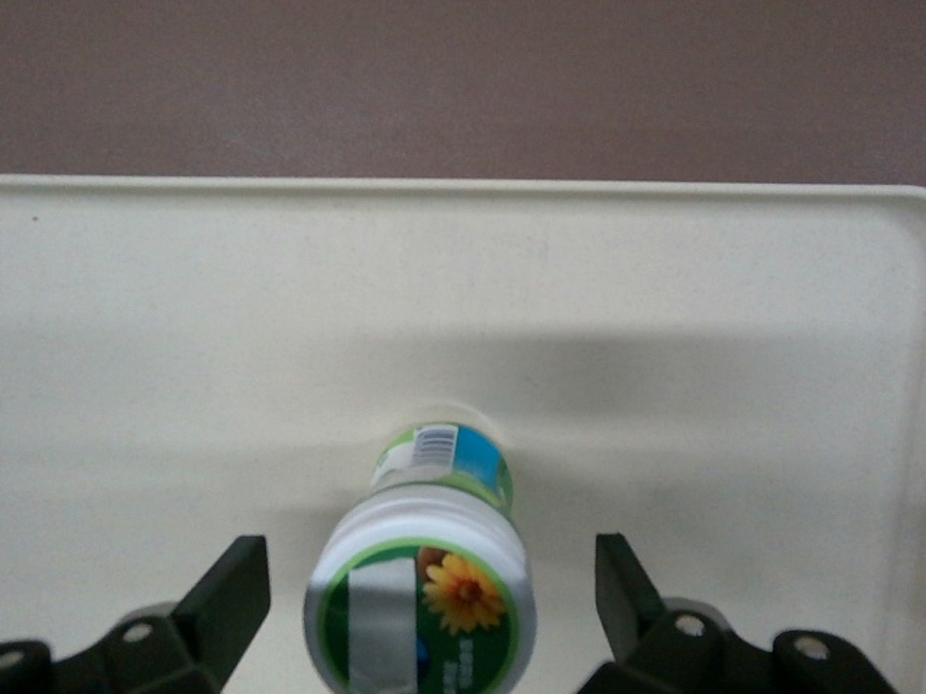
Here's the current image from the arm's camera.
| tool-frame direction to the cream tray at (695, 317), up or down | up |
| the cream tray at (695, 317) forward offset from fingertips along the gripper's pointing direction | 2.0 in |
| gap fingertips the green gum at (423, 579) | 1.2 in |
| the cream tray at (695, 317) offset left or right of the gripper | right: 3.5 in |
